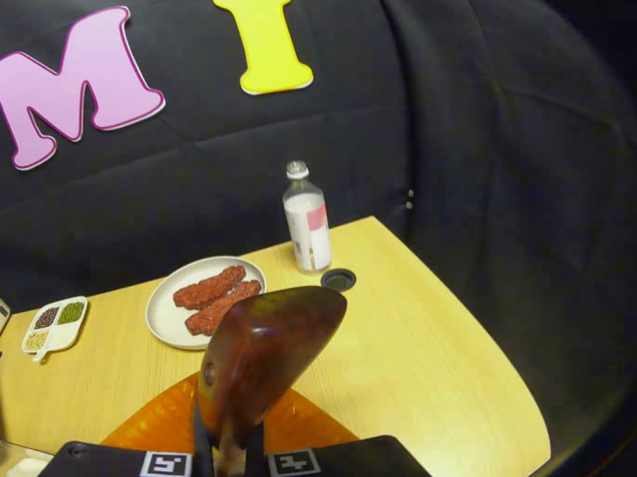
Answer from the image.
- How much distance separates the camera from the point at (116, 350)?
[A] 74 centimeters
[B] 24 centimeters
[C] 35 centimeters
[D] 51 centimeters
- [C] 35 centimeters
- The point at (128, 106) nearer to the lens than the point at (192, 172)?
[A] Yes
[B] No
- [A] Yes
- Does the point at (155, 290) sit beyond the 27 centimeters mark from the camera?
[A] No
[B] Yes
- [B] Yes
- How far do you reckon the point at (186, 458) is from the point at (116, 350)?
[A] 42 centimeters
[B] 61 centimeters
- [A] 42 centimeters
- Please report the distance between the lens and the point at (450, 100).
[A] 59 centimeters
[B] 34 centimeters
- [A] 59 centimeters
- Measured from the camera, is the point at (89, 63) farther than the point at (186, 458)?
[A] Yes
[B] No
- [A] Yes
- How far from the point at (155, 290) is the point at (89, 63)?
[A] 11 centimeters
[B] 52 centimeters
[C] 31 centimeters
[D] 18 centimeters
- [B] 52 centimeters
